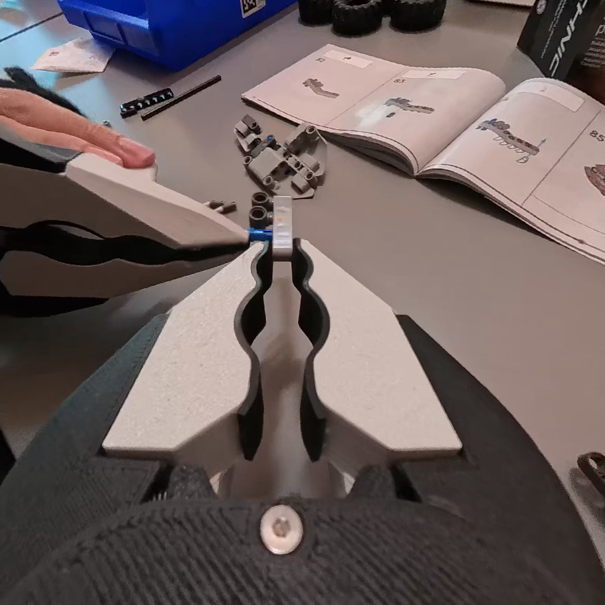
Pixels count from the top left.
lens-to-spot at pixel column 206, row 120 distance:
325 mm
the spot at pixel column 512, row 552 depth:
52 mm
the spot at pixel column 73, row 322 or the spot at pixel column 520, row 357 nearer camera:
the spot at pixel column 520, row 357
